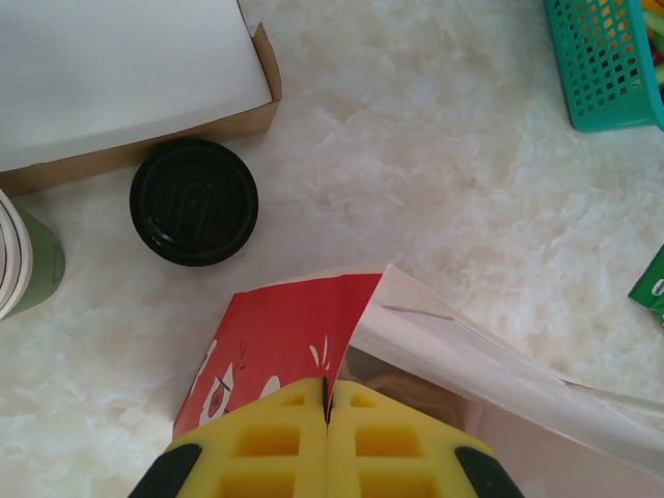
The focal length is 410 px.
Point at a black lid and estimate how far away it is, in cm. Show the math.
Location: (194, 194)
Edges: (130, 202), (257, 202)
Size in the image = 257 - 130 = 127 px
Physical size ≈ 8.8 cm
Distance from the camera = focal length * physical size / size in the image = 410 * 8.8 / 127 = 28.4 cm
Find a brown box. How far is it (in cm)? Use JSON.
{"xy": [24, 181], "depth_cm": 26.2}
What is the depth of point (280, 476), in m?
0.059
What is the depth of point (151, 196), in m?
0.289
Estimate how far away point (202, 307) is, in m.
0.321
